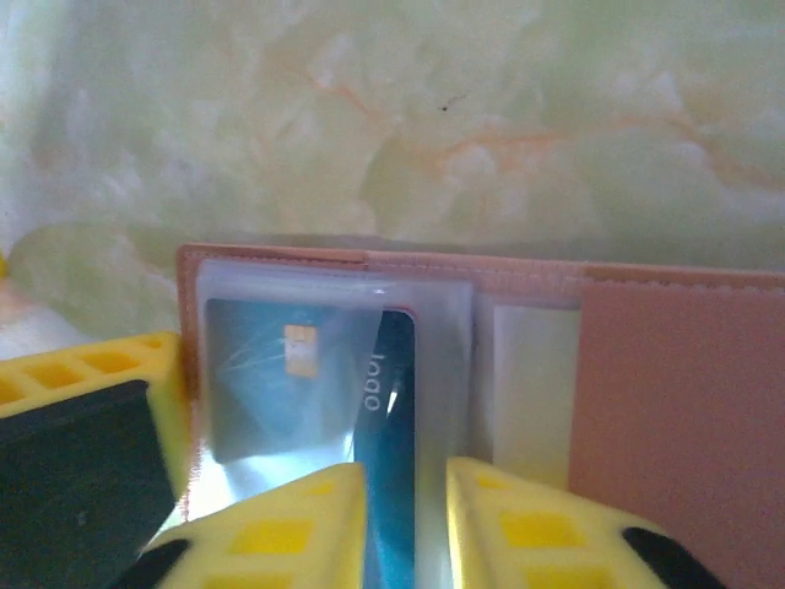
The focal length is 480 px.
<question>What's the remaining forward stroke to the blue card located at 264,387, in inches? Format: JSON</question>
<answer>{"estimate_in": 0.7}</answer>
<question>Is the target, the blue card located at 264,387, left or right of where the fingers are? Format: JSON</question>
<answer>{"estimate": "left"}</answer>
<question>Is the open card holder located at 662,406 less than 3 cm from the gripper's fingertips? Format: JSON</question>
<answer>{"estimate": false}</answer>
